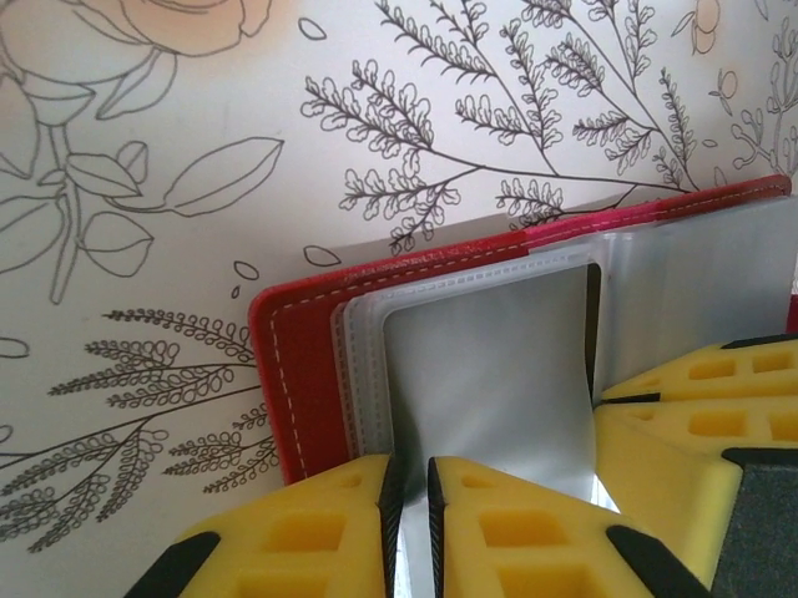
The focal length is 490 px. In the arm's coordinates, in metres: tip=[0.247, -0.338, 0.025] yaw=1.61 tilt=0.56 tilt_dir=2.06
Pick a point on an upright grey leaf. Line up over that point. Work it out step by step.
Upright grey leaf: pixel (491, 361)
Where the gripper would land: (403, 468)
Error right in the picture: about 0.021 m
Error up in the picture: about 0.019 m
Picture right, in the arm's axes = (cos(yaw), sin(yaw)) = (cos(1.61), sin(1.61)) = (-0.039, 0.999)
Picture up, in the arm's axes = (-sin(yaw), cos(yaw)) = (-0.999, -0.039)
Move = error right * picture right + error up * picture up = 0.021 * (-0.039, 0.999) + 0.019 * (-0.999, -0.039) = (-0.020, 0.020) m
Target = tip + move = (0.247, -0.338) + (-0.020, 0.020) = (0.227, -0.318) m
Distance to move = sqrt((-0.020)^2 + 0.020^2) = 0.028 m
Already lined up (within 0.02 m)? 0.028 >= 0.02, so no
